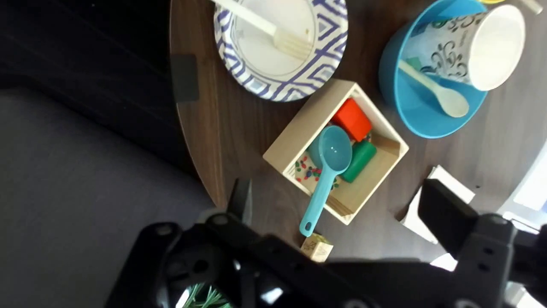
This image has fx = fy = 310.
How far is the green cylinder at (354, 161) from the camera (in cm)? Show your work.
True size: about 6.3 cm
Endpoints: (341, 178), (370, 142)
Size in pixels = sqrt((370 - 341)^2 + (178 - 142)^2) = 46 px
Depth = focal length * true size / size in pixels = 310 * 6.3 / 46 = 42.5 cm
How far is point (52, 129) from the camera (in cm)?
82.8
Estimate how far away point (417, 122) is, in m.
0.442
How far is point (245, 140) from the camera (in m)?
0.385
